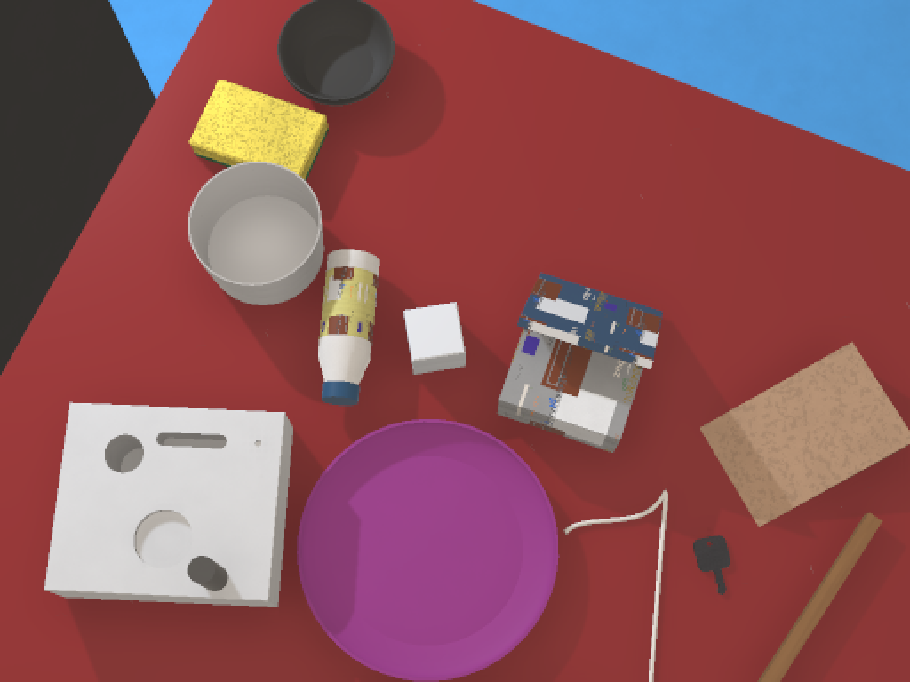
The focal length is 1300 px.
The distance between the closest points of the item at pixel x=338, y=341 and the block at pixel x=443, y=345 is 25 millimetres.
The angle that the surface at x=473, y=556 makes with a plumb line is 90°.
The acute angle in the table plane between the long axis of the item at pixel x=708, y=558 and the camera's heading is 11°.
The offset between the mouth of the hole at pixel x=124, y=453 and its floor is 51 millimetres.
